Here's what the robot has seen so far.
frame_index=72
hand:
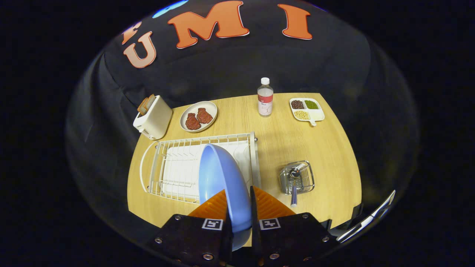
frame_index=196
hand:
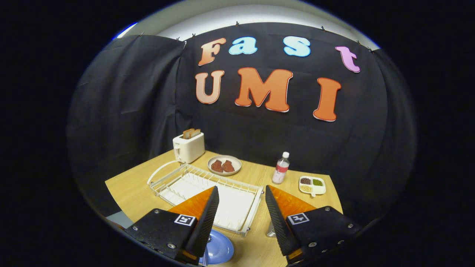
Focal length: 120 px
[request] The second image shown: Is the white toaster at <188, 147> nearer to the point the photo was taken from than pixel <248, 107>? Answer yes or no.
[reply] Yes.
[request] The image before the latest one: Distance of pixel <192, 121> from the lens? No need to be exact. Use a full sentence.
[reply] As far as I can tell, pixel <192, 121> is 21 inches from the camera.
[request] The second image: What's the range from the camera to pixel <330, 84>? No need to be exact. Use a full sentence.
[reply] Looking through the camera, pixel <330, 84> is about 19 inches away.
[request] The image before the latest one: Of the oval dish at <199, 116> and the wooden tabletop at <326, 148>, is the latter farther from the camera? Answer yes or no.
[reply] No.
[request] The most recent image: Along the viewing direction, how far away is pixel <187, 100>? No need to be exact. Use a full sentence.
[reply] The distance between the lens and pixel <187, 100> is 38 inches.
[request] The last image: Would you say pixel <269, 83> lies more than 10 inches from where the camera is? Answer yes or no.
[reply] Yes.
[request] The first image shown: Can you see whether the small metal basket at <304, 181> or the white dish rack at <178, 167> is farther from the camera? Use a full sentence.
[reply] Of the pair the small metal basket at <304, 181> and the white dish rack at <178, 167>, the one farther out is the white dish rack.
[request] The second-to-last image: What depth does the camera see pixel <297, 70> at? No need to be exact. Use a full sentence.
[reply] The range from the camera to pixel <297, 70> is 19 inches.
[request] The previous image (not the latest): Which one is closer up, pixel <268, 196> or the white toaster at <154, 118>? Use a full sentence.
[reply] Of pixel <268, 196> and the white toaster at <154, 118>, the lower depth value goes to pixel <268, 196>.
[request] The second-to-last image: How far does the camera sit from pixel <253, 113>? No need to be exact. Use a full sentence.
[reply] From the lens, pixel <253, 113> is about 21 inches away.
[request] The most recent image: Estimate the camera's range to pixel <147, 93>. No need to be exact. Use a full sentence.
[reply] From the lens, pixel <147, 93> is about 27 inches away.
